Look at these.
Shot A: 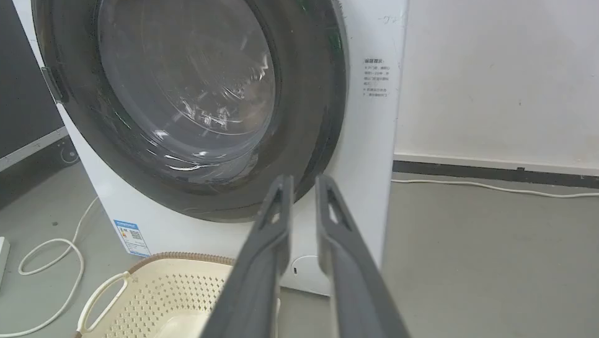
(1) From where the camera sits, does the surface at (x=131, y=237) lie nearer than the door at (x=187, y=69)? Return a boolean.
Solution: False
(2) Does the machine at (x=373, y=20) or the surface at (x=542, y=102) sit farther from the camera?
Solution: surface at (x=542, y=102)
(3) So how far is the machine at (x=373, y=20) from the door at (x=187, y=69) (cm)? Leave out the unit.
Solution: 30.2
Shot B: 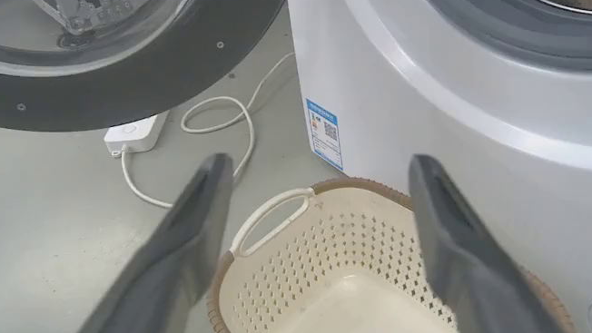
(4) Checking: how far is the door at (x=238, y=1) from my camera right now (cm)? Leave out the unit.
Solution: 44.3
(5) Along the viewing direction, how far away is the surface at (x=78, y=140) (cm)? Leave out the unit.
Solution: 93.3
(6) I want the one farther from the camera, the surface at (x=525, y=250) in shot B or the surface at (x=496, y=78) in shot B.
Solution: surface at (x=525, y=250) in shot B
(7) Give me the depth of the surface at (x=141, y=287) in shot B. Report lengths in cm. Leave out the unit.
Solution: 7.7
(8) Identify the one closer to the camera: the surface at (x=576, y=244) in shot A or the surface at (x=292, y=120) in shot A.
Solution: surface at (x=292, y=120) in shot A
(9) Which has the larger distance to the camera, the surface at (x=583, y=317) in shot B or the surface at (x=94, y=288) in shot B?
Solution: surface at (x=94, y=288) in shot B
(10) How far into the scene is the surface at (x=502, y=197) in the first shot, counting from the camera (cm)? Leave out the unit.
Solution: 88.6
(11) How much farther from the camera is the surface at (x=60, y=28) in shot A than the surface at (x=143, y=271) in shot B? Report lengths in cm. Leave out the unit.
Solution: 35.9
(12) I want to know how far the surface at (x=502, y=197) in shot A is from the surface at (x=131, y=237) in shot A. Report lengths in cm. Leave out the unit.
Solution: 101.8
